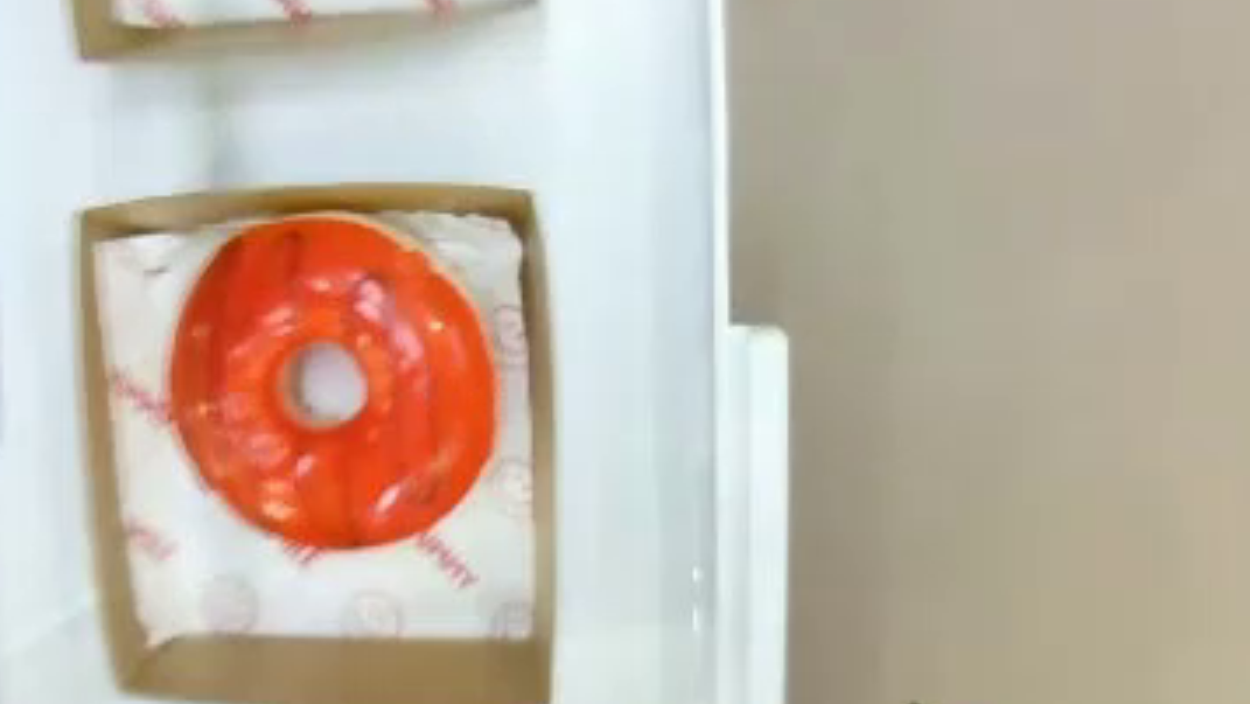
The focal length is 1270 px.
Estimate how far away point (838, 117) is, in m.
0.335
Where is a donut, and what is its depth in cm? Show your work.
Pixel: (299, 292)
Edges: (332, 215), (332, 548)
Size in pixels = 548 - 215 = 333 px
Actual size ≈ 8.9 cm
Depth = focal length × actual size / size in pixels = 1270 × 8.9 / 333 = 33.9 cm
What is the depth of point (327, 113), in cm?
35.7
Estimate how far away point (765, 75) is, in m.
0.337
